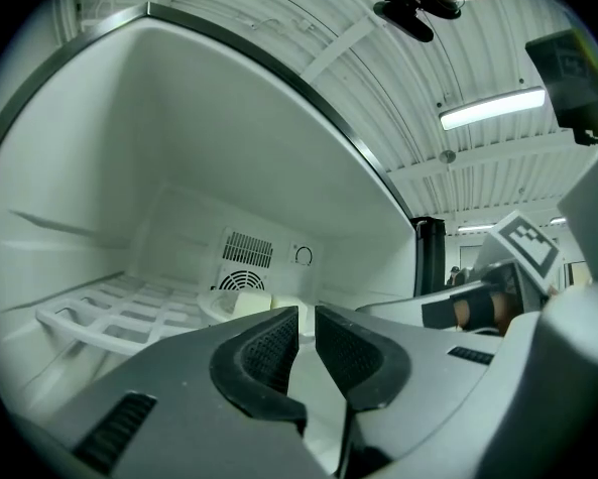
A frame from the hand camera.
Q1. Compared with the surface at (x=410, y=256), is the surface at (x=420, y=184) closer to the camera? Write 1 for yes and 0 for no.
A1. 0

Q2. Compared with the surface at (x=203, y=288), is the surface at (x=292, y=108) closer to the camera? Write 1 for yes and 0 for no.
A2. 1

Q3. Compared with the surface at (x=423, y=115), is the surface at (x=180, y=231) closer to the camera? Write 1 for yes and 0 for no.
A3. 1

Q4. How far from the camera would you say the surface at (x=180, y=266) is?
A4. 19.5 cm

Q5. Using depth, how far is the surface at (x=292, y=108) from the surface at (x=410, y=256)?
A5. 28.5 cm

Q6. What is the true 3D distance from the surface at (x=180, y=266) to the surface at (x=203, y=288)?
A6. 4.9 cm

